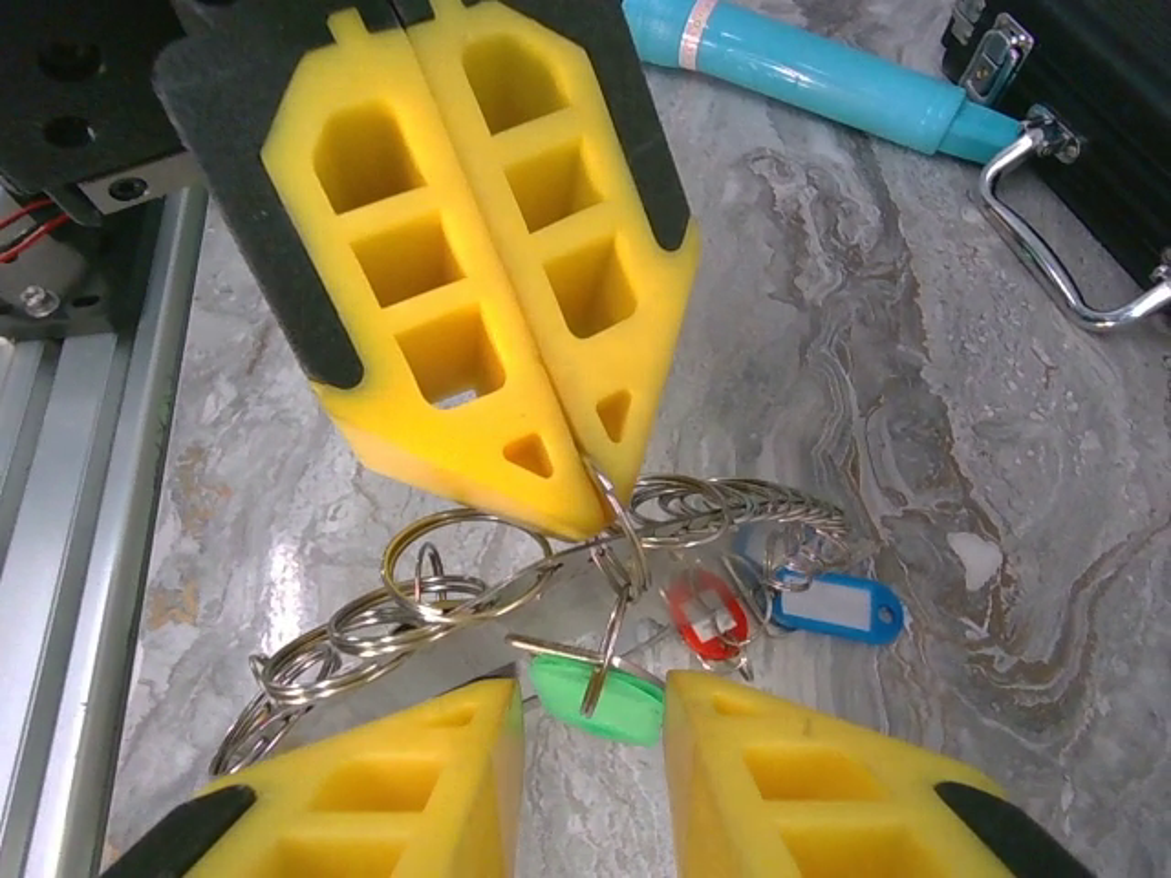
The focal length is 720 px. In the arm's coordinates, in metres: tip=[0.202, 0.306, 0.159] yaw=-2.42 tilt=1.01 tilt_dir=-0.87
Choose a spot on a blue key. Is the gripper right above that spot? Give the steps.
Blue key: pixel (837, 606)
Spot straight below the gripper: (579, 810)
Gap right in the image ≈ 0.084 m
Gap up in the image ≈ 0.057 m
Image right, in the arm's axes = (cos(yaw), sin(yaw)) = (cos(-2.42), sin(-2.42)) = (-0.751, -0.661)
Image up, in the arm's axes = (-sin(yaw), cos(yaw)) = (0.661, -0.751)
Move = gap right · image right + gap up · image up = 0.084 · (-0.751, -0.661) + 0.057 · (0.661, -0.751) = (-0.025, -0.098) m
New position = tip + move = (0.202, 0.306) + (-0.025, -0.098) = (0.177, 0.208) m
Distance to move = √((-0.025)² + (-0.098)²) = 0.101 m
Lined up (within 0.02 m)? 0.101 ≥ 0.02, so no
